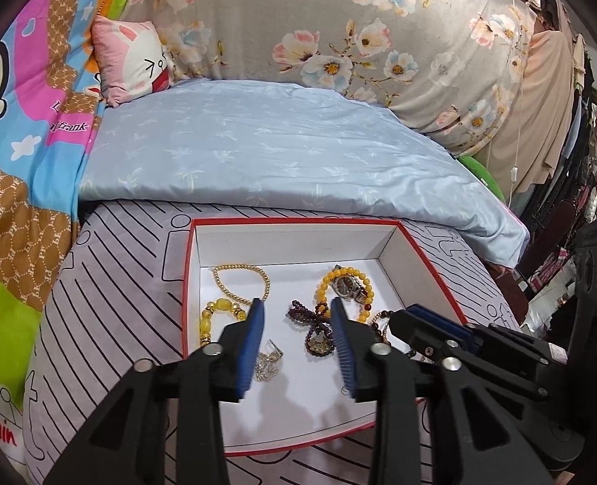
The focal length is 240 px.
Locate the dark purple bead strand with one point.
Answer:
(309, 319)

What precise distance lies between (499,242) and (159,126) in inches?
33.52

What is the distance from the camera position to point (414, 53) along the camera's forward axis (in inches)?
28.89

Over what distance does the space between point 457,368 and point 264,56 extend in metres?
1.083

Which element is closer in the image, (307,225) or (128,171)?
(307,225)

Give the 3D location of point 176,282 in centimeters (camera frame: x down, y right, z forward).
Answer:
(4.1, -12.2, 21.6)

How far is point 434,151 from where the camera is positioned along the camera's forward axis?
0.848m

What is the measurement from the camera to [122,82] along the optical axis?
0.458m

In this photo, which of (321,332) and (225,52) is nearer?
(321,332)

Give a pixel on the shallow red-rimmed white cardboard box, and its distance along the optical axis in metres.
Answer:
(288, 243), 0.246 metres

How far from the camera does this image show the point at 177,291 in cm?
20.9

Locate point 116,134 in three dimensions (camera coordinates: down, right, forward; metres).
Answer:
(-0.219, -0.371, 0.346)

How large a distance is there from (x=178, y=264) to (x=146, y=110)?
1.702 ft

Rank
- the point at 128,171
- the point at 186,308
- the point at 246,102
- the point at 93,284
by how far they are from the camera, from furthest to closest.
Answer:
the point at 246,102, the point at 128,171, the point at 93,284, the point at 186,308

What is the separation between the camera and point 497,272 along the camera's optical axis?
0.490 metres

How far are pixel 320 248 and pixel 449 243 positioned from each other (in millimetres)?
280

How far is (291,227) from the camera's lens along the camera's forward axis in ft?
0.764

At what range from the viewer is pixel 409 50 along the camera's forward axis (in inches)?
28.58

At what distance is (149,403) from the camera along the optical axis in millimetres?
49
